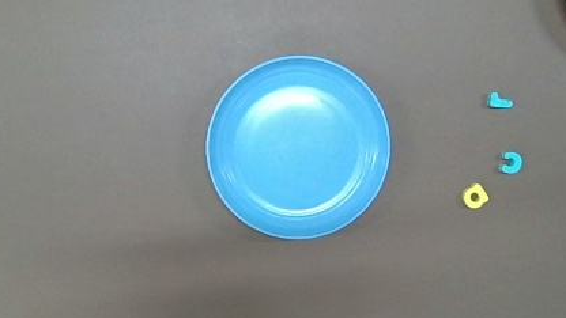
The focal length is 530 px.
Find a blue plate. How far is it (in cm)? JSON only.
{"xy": [297, 146], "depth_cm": 58.5}
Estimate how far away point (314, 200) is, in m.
0.591
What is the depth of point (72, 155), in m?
0.586
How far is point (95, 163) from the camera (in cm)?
58.8
